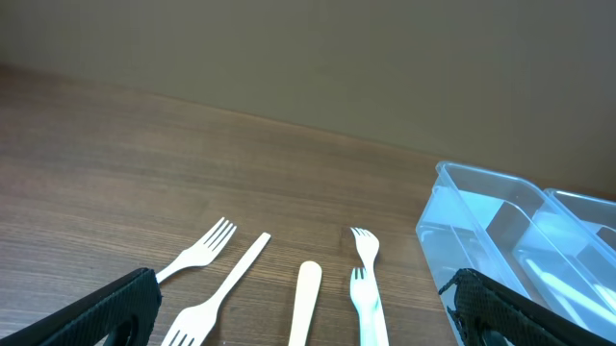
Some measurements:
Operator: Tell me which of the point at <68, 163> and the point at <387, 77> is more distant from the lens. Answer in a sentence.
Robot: The point at <387, 77> is further away.
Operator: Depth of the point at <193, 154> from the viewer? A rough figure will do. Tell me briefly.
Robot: Around 444 millimeters.
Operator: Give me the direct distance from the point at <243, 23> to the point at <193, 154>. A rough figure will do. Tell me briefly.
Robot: Best guess: 236 millimeters.
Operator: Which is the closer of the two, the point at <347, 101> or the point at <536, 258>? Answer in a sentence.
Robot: The closer one is the point at <536, 258>.
